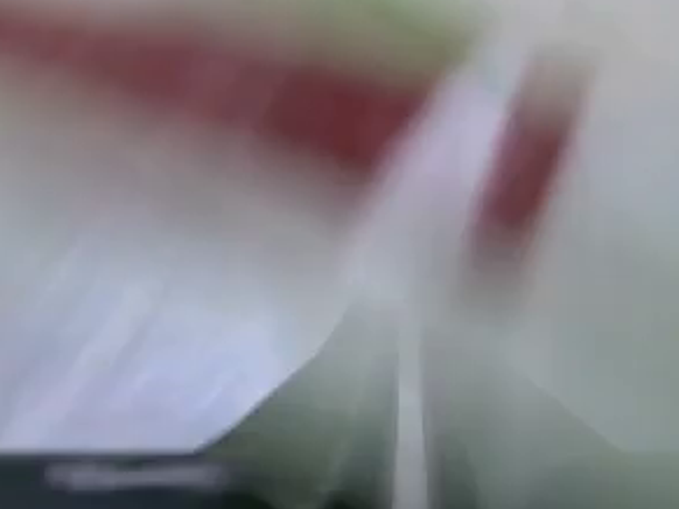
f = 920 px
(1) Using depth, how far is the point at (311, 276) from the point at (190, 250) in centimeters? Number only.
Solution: 3.3
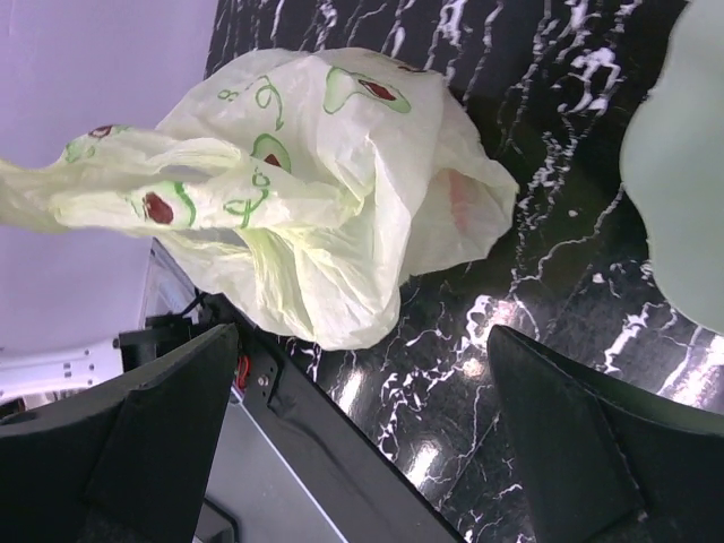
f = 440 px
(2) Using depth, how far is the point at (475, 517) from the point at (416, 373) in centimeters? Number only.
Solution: 13.1
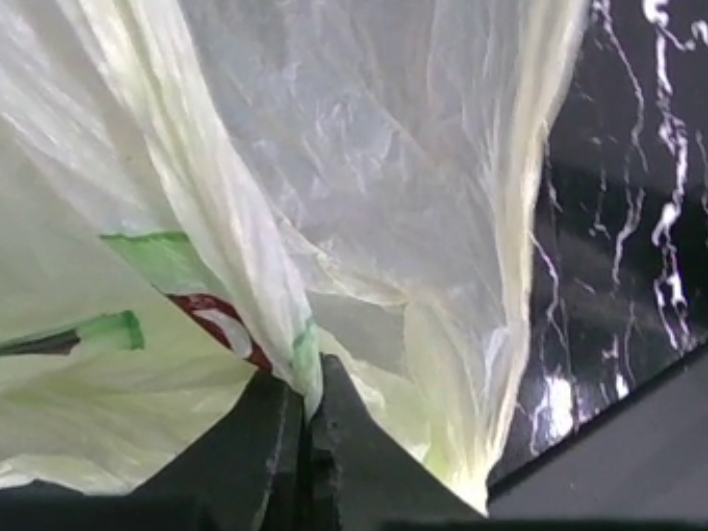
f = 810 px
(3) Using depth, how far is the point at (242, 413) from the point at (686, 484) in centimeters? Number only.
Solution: 40.1
